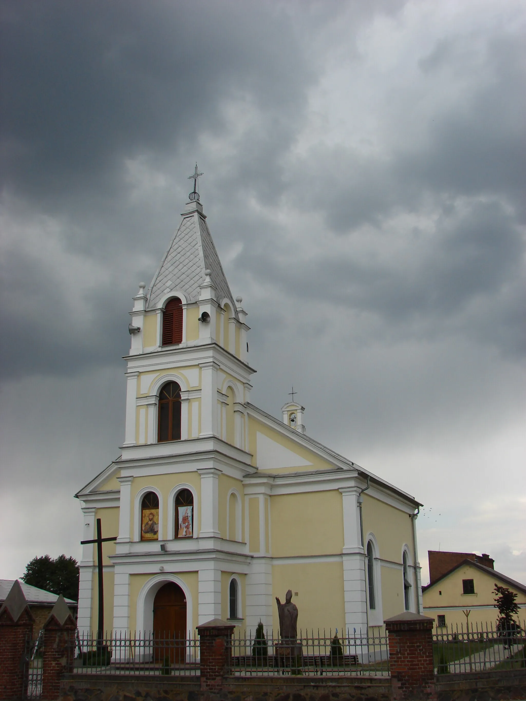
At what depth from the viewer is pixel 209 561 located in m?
24.4

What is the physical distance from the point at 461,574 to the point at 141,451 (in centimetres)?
3075

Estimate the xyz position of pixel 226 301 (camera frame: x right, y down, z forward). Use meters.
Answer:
(-1.50, -2.04, 29.53)

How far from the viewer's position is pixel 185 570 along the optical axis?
973 inches

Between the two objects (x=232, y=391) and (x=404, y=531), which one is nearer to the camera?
(x=232, y=391)

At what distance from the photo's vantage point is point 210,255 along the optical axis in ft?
102

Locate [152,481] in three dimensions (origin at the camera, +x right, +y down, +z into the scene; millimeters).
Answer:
(-4117, 4908, 26469)

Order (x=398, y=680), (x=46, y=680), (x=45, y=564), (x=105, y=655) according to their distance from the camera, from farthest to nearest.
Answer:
(x=45, y=564)
(x=105, y=655)
(x=46, y=680)
(x=398, y=680)

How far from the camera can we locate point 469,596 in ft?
158

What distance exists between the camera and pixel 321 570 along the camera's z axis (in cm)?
2639

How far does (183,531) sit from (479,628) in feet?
91.7

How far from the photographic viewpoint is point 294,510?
90.5ft

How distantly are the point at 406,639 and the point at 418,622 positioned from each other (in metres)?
0.47

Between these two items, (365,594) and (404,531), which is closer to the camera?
(365,594)

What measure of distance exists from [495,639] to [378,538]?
14.3 m

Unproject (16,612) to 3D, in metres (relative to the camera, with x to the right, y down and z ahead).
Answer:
(-6.53, 6.93, 18.78)

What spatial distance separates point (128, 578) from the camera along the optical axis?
25.6 m

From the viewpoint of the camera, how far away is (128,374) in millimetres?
28359

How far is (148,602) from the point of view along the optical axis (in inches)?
998

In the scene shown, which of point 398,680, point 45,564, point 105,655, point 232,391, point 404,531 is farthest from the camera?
point 45,564

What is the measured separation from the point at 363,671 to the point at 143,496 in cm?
1127

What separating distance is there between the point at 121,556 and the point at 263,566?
210 inches

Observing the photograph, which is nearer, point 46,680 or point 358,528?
point 46,680
